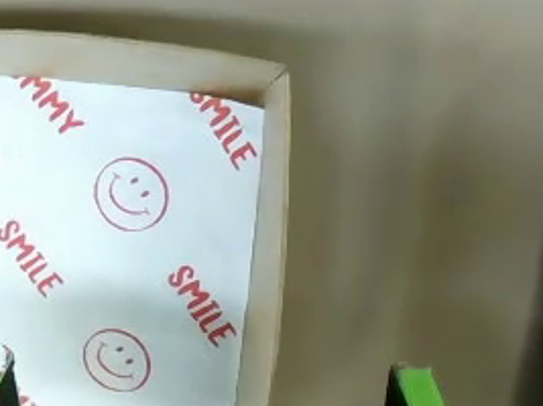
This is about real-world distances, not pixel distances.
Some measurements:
**Question:** What's the length of the vector from point (216, 335) to point (430, 297)? No need to be exact.
**Answer:** 2 inches.

**Question:** depth of point (472, 285)
No need to be exact.
**Answer:** 7 inches.

**Question:** What's the length of the vector from point (27, 396) to point (302, 224)? No need to be exact.
**Answer:** 3 inches.

**Question:** Estimate the true distance between point (411, 321) and point (100, 356). No need to be exact.
**Answer:** 3 inches.

**Question:** Looking at this photo, what's the depth of point (100, 356)? No need to be exact.
**Answer:** 7 inches.

**Question:** Less than 13 inches from the camera: is that where point (302, 224) is?
**Answer:** Yes.

**Question:** How far from the camera would you say point (27, 396) is? No need to be exact.
**Answer:** 7 inches.

